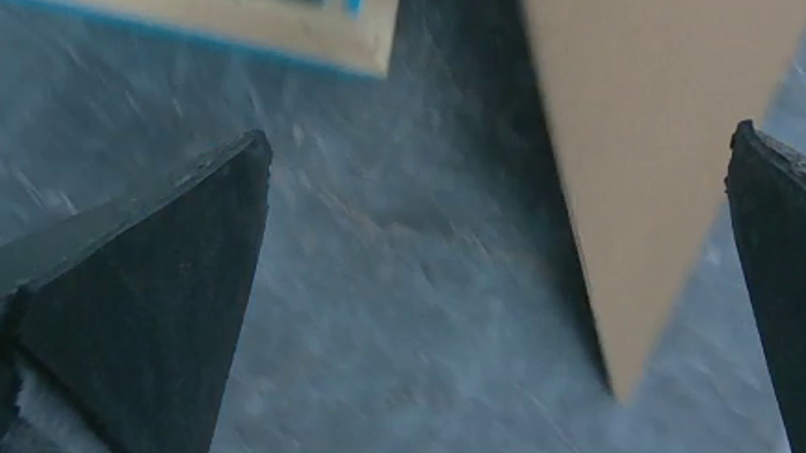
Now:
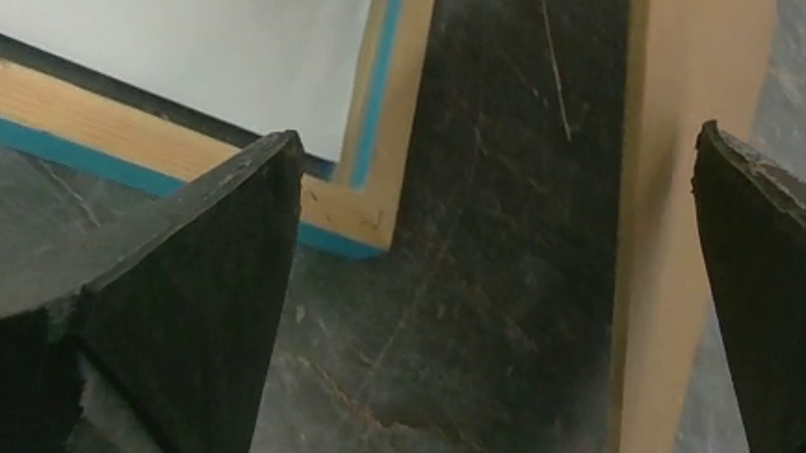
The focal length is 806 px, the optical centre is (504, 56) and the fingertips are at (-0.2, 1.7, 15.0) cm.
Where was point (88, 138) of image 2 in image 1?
out of view
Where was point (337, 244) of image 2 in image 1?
[332, 68]
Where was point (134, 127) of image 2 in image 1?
out of view
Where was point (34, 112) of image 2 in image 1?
out of view
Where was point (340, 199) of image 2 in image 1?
[334, 27]
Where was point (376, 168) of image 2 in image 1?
out of view
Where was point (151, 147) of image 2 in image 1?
out of view
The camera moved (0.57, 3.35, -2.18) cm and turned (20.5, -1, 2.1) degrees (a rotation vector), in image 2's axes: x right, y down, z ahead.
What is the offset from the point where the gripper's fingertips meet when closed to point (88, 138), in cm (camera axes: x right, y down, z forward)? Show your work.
Match in image 1: out of view, so can't triangulate
Estimated depth ~ 20.4 cm
Right of the camera = (x - centre x) * depth / focal length = (88 - 504) * 20.4 / 806 = -10.5 cm
Down from the camera = (y - centre y) * depth / focal length = (138 - 56) * 20.4 / 806 = 2.1 cm
From the fingertips = (right, down, depth) - fingertips = (-10.5, 2.1, 20.4) - (-0.2, 1.7, 15.0) = (-10.3, 0.4, 5.4) cm
Would closing now pinch that exact spot? no
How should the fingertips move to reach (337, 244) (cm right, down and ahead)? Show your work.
Match in image 1: (332, 68)
Lens distortion: small
Without the rotation = (332, 68) rotated by (-20.5, 1, -2.1) degrees = (341, 377)
Shift in y = 377 - 244 = 133 px
Pixels from centre = 377 - 56 = 321 px
Depth = (focal length * move down - pixels from centre * move ahead) / shift = (806 * 3.35 - 321 * (-2.18)) / 133 = (2700.1 - (-699.78)) / 133 = 3399.88 / 133 = 25.6 cm
Right of the camera = (x - centre x) * depth / focal length = (337 - 504) * 25.6 / 806 = -5.3 cm
Down from the camera = (y - centre y) * depth / focal length = (244 - 56) * 25.6 / 806 = 6.0 cm
From the fingertips = (right, down, depth) - fingertips = (-5.3, 6.0, 25.6) - (-0.2, 1.7, 15.0) = (-5.1, 4.3, 10.6) cm
Would closing now pinch that exact spot? no
